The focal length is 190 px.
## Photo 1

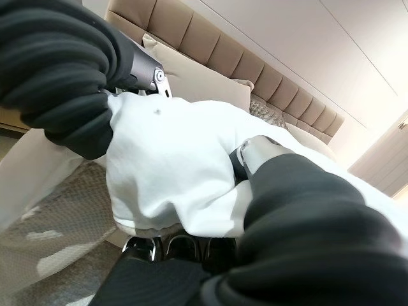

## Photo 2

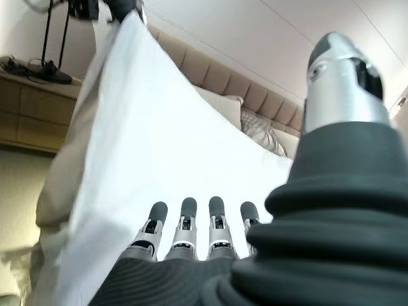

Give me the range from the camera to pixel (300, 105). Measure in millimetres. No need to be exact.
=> 1852
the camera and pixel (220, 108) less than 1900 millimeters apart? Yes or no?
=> Yes.
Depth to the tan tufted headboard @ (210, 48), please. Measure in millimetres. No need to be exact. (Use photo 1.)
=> 1088
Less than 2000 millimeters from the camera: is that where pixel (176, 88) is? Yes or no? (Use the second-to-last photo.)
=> Yes.
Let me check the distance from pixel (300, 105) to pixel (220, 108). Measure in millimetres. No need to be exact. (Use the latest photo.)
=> 1030
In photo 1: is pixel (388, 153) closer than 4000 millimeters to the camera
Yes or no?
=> Yes.
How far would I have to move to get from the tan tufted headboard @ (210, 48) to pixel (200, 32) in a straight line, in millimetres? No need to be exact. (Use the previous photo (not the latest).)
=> 95
